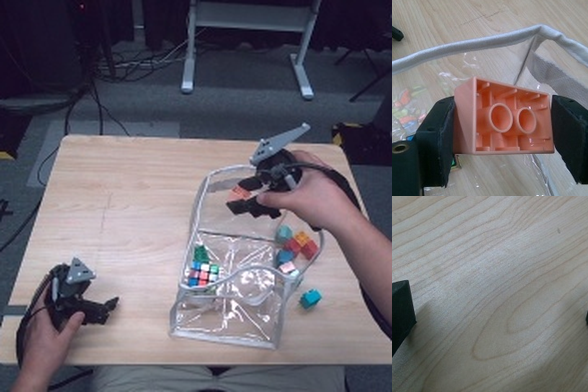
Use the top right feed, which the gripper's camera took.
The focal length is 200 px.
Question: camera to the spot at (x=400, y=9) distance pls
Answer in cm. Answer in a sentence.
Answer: Its depth is about 42.2 centimeters.

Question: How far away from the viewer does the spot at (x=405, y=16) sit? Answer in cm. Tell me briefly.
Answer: Roughly 41.4 centimeters from the viewpoint.

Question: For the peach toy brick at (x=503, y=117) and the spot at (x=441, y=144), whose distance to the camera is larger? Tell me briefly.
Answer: The peach toy brick at (x=503, y=117), I'd say.

